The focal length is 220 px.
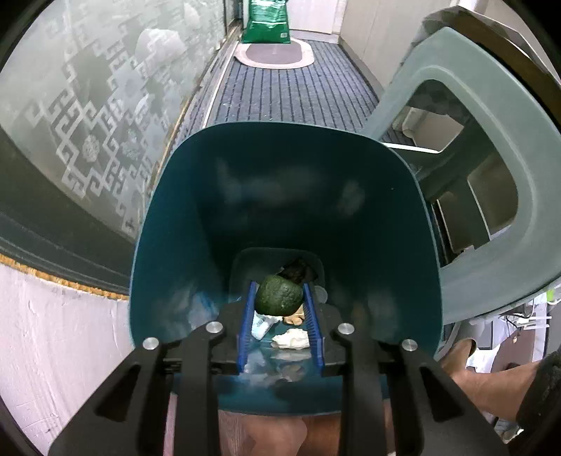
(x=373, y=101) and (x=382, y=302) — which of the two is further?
(x=373, y=101)

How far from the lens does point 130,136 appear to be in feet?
0.712

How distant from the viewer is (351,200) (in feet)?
0.845

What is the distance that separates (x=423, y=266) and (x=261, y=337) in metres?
0.293

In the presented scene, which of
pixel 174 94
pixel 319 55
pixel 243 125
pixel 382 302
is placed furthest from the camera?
pixel 319 55

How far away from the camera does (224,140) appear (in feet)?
0.609

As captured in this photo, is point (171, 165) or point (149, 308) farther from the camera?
point (171, 165)

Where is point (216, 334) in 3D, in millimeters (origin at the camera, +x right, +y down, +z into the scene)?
(-24, 39, 74)

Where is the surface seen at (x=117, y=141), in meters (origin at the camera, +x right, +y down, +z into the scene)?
(-0.198, -0.112, 0.191)

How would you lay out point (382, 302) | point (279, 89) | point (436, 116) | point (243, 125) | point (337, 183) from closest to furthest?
point (243, 125) → point (382, 302) → point (337, 183) → point (436, 116) → point (279, 89)

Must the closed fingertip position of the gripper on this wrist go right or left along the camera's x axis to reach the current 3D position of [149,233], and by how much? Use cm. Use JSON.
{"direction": "left", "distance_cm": 9.4}

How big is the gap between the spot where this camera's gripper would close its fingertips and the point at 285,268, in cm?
26.8

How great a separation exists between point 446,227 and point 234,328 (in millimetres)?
613

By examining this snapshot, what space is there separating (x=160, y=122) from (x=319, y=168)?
0.284 metres

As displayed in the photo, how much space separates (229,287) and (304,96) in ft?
2.115

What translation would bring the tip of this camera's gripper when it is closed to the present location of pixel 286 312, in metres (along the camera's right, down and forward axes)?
(0.004, 0.009, -0.018)

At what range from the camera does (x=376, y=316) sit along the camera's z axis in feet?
0.721

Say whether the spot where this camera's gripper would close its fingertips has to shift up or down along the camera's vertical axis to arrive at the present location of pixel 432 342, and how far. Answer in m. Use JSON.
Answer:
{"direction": "down", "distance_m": 0.048}

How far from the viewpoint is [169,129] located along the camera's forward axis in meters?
0.337

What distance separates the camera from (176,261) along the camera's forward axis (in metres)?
0.182

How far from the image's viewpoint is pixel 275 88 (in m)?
0.642

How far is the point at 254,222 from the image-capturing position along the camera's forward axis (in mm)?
327

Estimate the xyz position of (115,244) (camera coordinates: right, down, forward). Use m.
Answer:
(-0.191, 0.014, 0.200)

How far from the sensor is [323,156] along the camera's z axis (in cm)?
20.7

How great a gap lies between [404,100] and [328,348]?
25.2 cm

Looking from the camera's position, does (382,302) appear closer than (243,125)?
No

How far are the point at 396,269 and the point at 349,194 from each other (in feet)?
0.350
